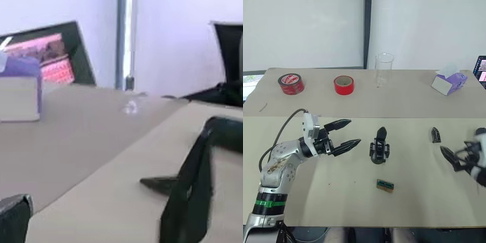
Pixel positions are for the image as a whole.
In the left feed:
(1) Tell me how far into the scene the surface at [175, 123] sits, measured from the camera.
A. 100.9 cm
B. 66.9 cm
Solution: B. 66.9 cm
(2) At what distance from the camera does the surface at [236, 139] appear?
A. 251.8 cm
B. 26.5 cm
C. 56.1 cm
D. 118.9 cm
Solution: C. 56.1 cm
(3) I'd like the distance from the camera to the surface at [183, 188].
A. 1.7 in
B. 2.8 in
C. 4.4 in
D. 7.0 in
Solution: D. 7.0 in
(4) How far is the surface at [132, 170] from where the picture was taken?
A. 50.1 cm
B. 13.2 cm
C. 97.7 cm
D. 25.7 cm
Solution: A. 50.1 cm
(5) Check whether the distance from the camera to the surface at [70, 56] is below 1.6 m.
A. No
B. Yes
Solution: B. Yes
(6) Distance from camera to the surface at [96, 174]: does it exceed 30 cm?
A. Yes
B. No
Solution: A. Yes
